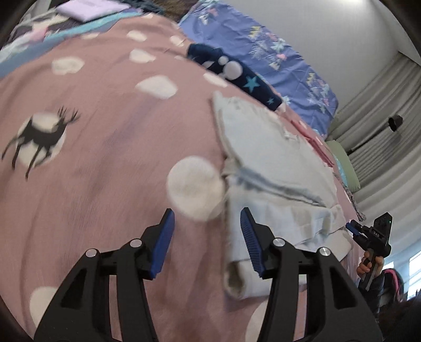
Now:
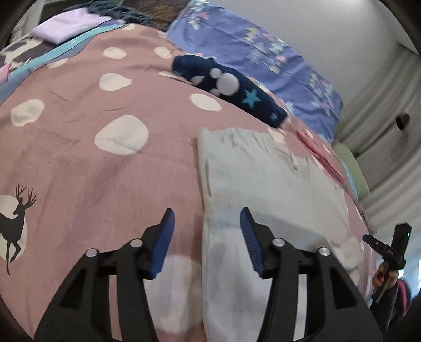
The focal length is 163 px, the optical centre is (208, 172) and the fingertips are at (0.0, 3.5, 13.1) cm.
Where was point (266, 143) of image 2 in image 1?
[262, 114]
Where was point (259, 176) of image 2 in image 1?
[257, 136]
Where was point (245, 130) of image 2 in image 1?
[246, 102]
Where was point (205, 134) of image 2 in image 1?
[218, 95]
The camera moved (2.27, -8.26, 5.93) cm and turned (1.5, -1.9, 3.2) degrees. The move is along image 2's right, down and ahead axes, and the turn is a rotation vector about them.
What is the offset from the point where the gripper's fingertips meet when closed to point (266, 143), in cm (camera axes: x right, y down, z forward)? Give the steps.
Match in image 1: (262, 114)
Lens distortion: too large to triangulate
Estimated depth ≈ 31.5 cm
Right of the camera ≈ 11.8 cm
Down from the camera ≈ -5.9 cm
Offset = (right, down, depth) − fingertips = (11.8, -5.9, 31.5) − (0.0, 3.5, 13.1) = (11.8, -9.4, 18.4) cm
If I closed now, would that point be between the fingertips? no
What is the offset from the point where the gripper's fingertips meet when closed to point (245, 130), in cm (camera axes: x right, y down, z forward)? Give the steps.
Match in image 1: (246, 102)
Lens distortion: too large to triangulate
Estimated depth ≈ 29.7 cm
Right of the camera ≈ 7.0 cm
Down from the camera ≈ -7.8 cm
Offset = (right, down, depth) − fingertips = (7.0, -7.8, 29.7) − (0.0, 3.5, 13.1) = (7.0, -11.3, 16.6) cm
If I closed now, would that point be between the fingertips? no
